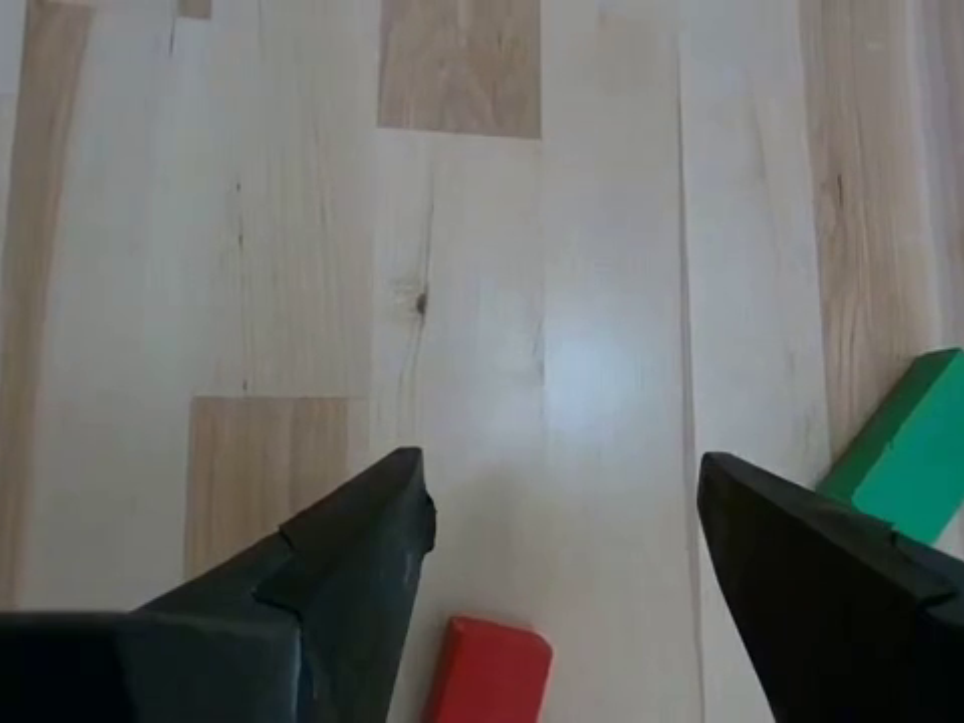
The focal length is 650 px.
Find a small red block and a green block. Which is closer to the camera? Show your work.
Small red block: at (495, 655), depth ≈ 15.2 cm
Green block: at (920, 454), depth ≈ 18.1 cm
Depths: 15.2 < 18.1
Closer: small red block
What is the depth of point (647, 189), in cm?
19.0
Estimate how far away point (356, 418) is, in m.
0.166
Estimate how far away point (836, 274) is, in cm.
20.0
